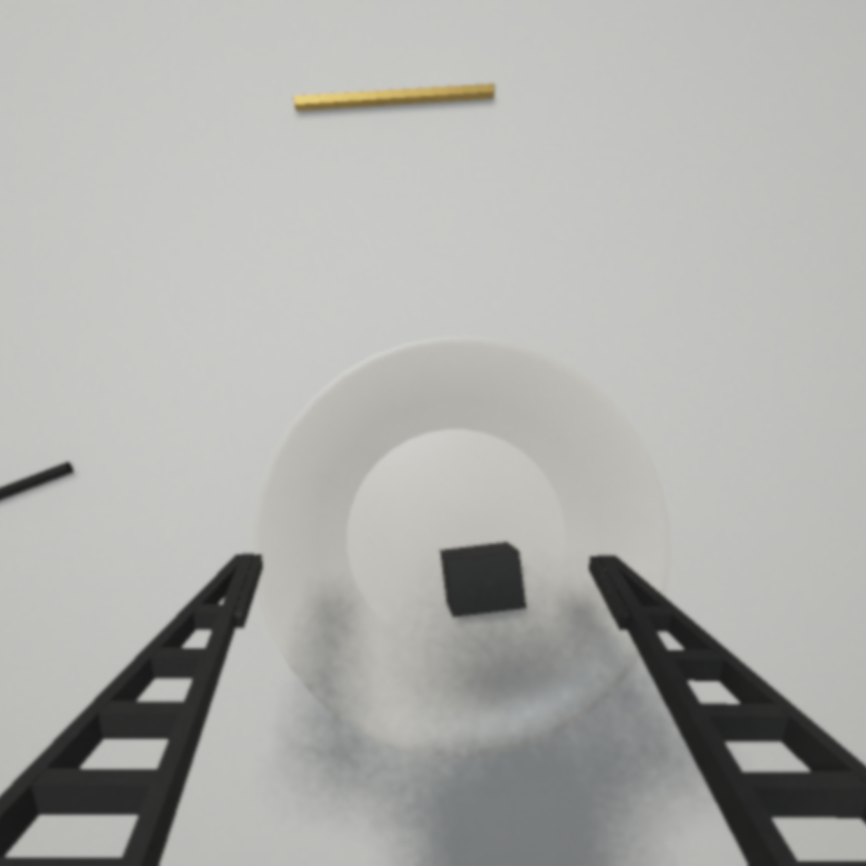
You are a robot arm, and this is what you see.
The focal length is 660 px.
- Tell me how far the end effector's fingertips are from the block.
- 6.9 centimetres
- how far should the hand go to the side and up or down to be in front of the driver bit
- Left: 0.7 centimetres / up: 11.6 centimetres
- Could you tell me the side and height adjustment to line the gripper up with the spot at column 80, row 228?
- Left: 12.7 centimetres / up: 7.0 centimetres
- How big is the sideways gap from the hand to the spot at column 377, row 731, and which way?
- Left: 1.2 centimetres
